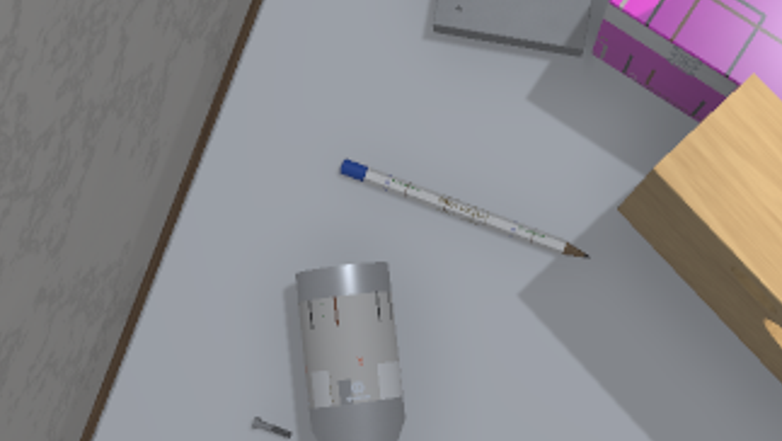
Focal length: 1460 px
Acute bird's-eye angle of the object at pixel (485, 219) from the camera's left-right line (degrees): 21°
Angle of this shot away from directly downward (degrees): 6°
